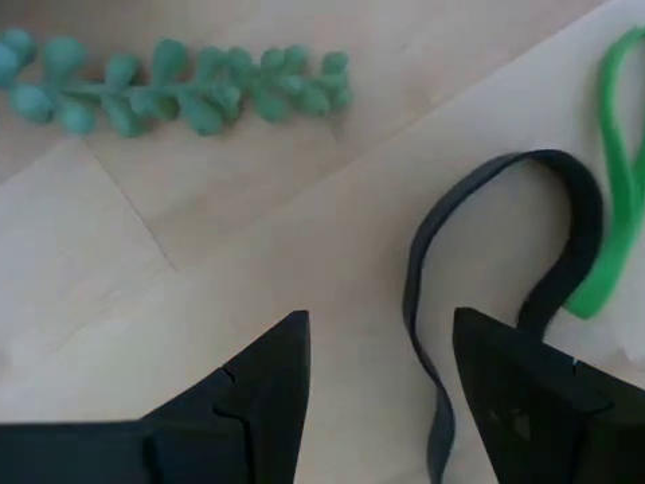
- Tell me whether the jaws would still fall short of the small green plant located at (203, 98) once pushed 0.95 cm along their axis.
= Yes.
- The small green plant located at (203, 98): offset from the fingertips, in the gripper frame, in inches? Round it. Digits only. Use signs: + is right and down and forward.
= -2, -2, 1
